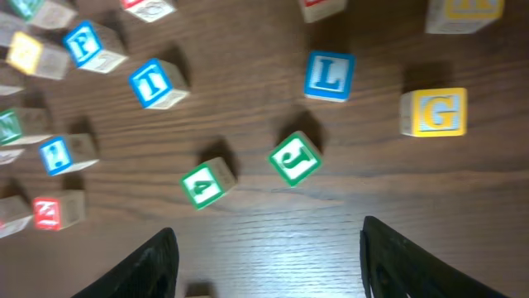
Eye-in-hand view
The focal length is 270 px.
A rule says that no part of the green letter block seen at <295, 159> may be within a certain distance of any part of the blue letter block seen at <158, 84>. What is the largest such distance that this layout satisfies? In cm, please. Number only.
9.0
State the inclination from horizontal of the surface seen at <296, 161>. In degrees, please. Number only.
0
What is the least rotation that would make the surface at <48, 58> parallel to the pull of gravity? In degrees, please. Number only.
1
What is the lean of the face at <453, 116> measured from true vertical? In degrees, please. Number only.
88
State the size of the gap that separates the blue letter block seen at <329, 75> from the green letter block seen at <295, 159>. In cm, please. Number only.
2.4
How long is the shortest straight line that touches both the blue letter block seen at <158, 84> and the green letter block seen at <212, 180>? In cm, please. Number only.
5.8
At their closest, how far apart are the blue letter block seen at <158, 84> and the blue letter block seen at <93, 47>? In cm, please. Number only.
3.3
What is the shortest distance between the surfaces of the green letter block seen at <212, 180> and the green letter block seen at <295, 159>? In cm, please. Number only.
4.1
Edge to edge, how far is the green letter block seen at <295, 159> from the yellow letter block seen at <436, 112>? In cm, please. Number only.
5.9
